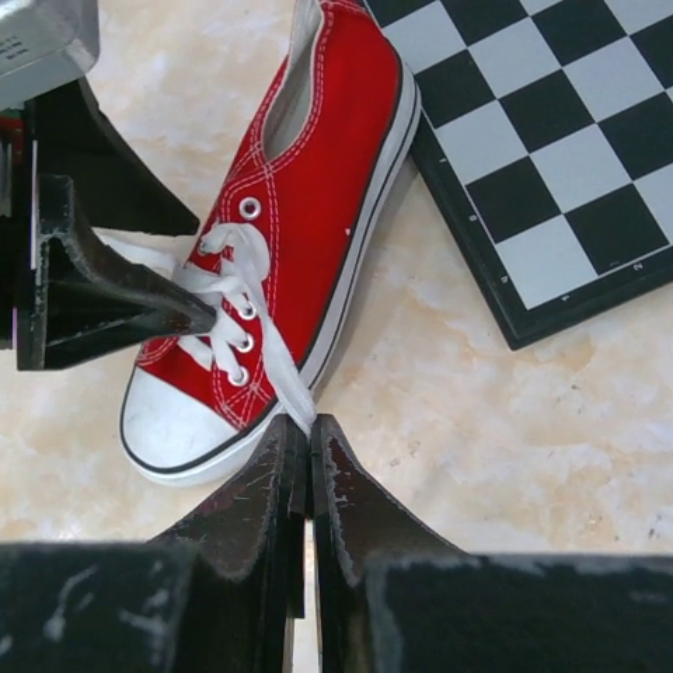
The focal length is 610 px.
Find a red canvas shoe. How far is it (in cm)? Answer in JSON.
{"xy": [272, 265], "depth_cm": 28.3}
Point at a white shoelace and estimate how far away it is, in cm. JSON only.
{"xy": [222, 288], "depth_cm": 28.4}
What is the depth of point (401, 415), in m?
0.31
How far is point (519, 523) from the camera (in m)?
0.29
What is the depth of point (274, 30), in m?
0.38
